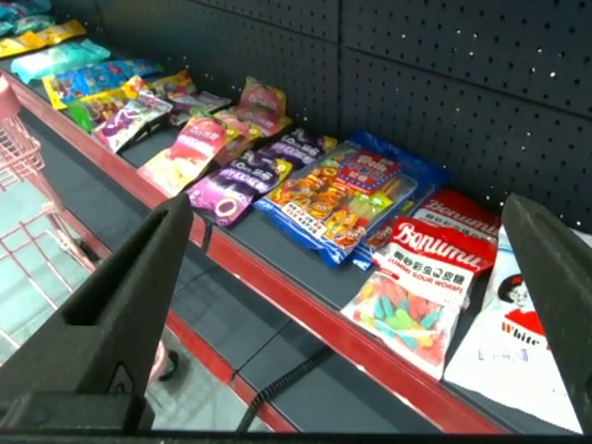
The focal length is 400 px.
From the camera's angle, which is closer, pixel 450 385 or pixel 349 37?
pixel 450 385

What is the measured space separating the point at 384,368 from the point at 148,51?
0.97m

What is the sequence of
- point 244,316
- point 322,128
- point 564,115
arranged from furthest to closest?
point 244,316, point 322,128, point 564,115

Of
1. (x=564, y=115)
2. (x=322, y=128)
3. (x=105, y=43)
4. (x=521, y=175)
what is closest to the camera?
(x=564, y=115)

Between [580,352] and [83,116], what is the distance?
89.5cm

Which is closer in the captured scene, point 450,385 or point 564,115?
point 450,385

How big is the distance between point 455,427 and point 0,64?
124.6 centimetres

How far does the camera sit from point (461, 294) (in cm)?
41.8

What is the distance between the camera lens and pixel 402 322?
16.82 inches

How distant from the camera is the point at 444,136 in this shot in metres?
0.59

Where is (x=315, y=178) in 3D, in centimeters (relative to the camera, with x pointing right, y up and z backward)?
(2.9, 6.4, -59.6)

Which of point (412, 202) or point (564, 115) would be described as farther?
point (412, 202)

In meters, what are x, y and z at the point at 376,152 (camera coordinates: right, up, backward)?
(0.129, 0.110, -0.640)

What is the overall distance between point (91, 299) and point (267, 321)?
85.4cm

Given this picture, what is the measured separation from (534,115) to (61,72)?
1.00 metres

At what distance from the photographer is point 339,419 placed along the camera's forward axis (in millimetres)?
764

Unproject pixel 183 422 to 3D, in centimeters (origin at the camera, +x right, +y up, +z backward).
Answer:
(-24.6, -44.1, -90.2)

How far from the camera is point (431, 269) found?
447mm

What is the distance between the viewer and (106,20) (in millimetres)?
1102

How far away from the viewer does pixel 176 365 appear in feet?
3.18

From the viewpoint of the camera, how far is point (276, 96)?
784 millimetres

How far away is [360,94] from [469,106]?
0.18 meters

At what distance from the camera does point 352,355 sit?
17.96 inches
